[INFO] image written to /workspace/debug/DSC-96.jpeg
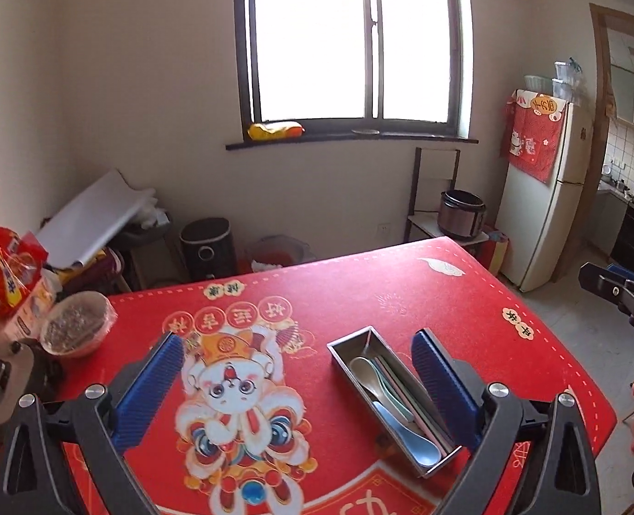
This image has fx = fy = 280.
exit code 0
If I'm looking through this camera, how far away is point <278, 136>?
~1.20 m
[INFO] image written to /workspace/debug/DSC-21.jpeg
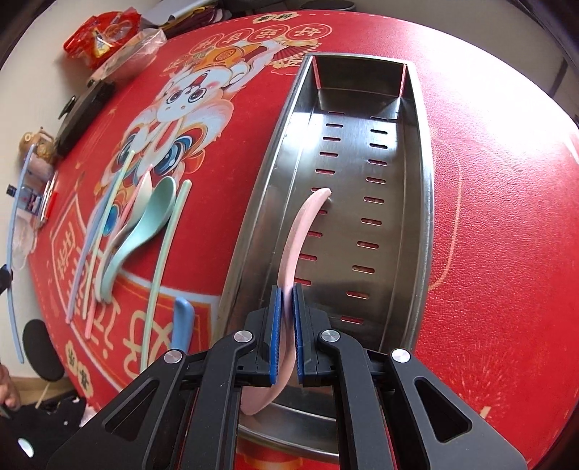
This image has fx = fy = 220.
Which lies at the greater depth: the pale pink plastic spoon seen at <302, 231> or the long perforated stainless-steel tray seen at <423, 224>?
the pale pink plastic spoon
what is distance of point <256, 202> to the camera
~0.12 m
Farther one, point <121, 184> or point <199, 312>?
point <121, 184>
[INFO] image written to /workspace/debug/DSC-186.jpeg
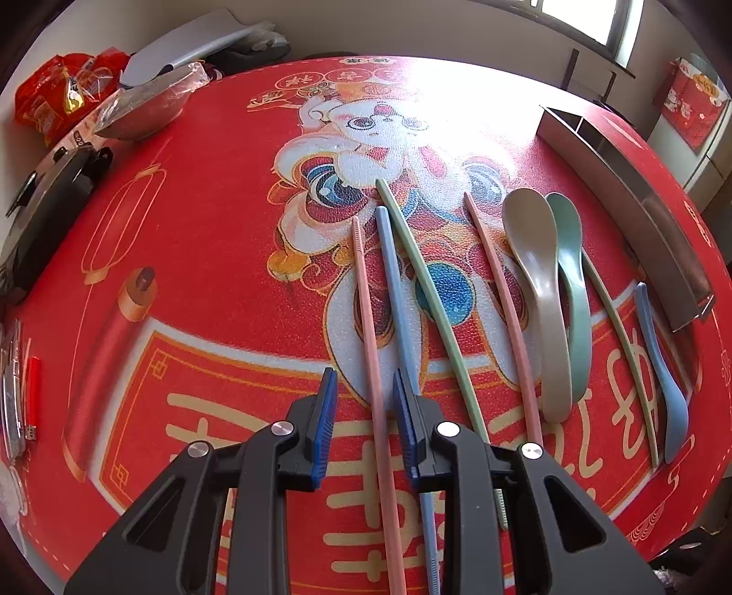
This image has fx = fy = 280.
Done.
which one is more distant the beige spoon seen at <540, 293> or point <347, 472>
the beige spoon seen at <540, 293>
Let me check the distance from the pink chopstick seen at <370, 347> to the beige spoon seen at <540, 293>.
~0.10 m
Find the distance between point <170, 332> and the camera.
~0.14 m
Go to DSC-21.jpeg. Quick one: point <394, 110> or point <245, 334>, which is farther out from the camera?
point <394, 110>
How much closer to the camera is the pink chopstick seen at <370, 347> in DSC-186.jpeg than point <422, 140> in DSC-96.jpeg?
1.31 m
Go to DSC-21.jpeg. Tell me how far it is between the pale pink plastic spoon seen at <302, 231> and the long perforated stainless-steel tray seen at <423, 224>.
~0.07 m
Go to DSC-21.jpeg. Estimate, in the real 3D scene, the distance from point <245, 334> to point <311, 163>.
~0.13 m
